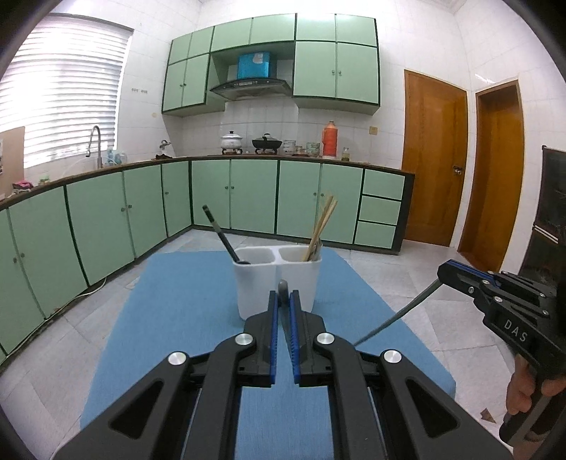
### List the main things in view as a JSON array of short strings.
["green cabinets", "dark countertop", "range hood", "pots", "faucet", "window with blinds", "wooden doors", "white container", "blue surface", "tiled floor", "black gripper", "hand"]

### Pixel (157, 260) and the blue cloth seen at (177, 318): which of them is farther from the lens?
Pixel (157, 260).

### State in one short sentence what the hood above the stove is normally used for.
It is used to draw away smoke, steam and smells from cooking.

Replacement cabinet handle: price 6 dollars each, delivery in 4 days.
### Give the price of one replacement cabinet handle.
6 dollars

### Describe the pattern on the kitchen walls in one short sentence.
The walls are covered in white tiles with a grid of thin lines.

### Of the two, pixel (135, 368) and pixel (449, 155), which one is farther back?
Pixel (449, 155).

